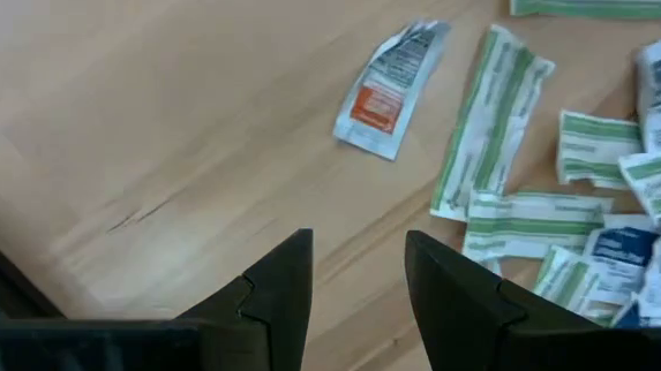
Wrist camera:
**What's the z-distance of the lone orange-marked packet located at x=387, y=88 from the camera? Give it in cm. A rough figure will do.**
16 centimeters

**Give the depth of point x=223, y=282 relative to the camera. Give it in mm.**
167 millimeters

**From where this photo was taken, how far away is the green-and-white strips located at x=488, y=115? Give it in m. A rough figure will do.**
0.17 meters

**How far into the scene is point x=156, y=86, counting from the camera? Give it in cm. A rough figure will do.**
15 centimeters

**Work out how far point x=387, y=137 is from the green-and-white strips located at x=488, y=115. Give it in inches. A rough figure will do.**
2 inches

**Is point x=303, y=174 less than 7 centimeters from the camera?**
No

